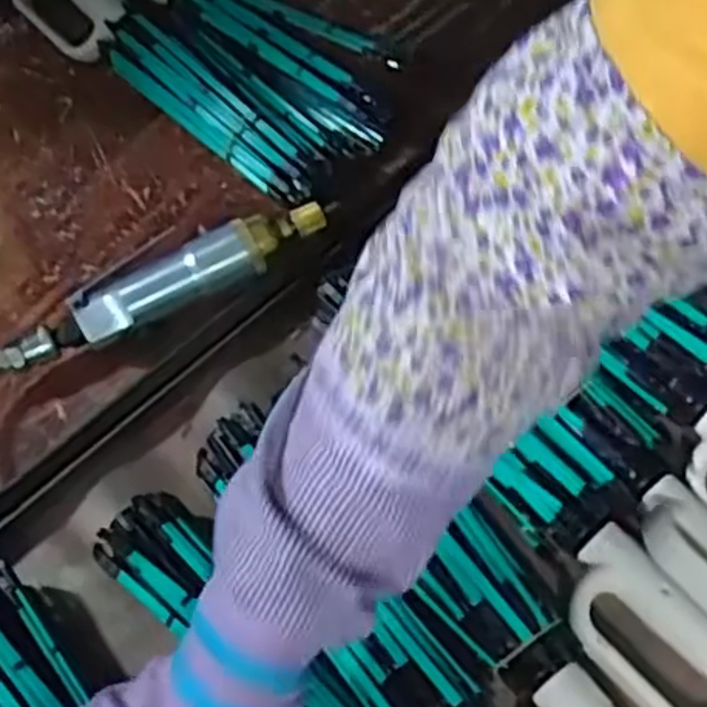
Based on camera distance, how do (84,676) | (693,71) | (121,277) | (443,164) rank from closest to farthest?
(693,71), (443,164), (84,676), (121,277)

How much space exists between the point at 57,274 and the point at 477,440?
39.3 cm

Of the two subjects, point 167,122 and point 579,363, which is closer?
point 579,363

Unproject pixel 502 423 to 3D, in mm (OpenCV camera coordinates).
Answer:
(58, 27, 349)

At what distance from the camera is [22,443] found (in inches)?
22.56

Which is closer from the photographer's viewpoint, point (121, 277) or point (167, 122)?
point (121, 277)

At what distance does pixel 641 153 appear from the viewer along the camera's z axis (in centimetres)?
26.4

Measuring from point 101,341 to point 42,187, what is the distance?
172 mm

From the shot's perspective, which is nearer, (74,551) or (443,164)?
(443,164)

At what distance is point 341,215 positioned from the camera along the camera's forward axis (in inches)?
24.31

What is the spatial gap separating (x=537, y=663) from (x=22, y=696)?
262mm

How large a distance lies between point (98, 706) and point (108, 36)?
0.494 meters

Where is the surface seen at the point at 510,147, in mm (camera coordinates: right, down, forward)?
(51, -67, 290)

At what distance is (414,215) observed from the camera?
31.9 centimetres

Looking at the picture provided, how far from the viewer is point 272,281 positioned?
0.601 meters

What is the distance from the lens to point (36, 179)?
26.76 inches

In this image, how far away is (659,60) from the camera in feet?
0.831

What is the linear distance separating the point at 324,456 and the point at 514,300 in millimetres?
104

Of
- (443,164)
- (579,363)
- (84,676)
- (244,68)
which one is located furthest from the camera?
(244,68)

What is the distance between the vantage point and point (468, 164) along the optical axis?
0.998ft

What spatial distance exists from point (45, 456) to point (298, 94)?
31.2 cm

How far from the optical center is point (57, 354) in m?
0.584

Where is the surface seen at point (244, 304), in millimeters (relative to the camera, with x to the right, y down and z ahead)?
(-72, -32, 599)
